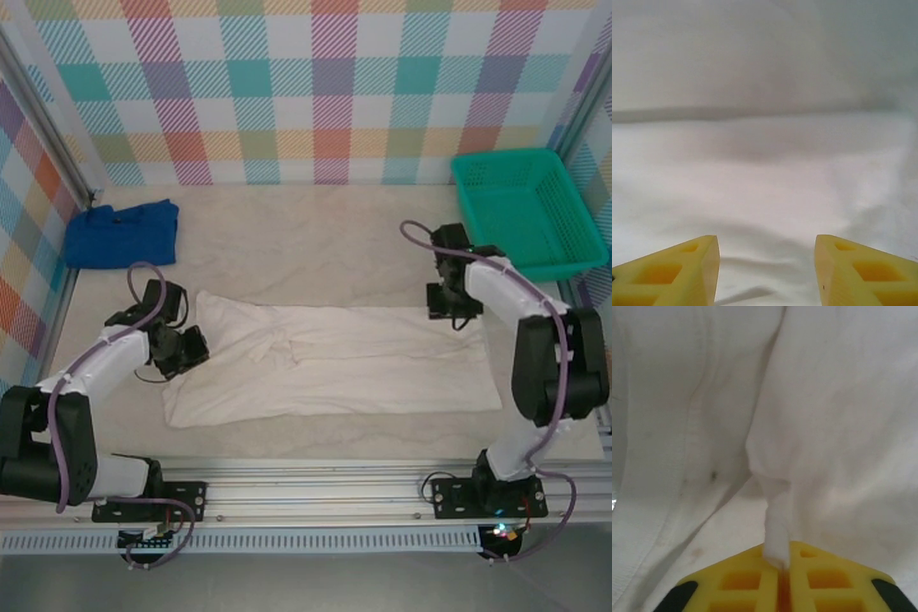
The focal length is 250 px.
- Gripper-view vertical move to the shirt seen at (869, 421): up
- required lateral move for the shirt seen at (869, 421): right
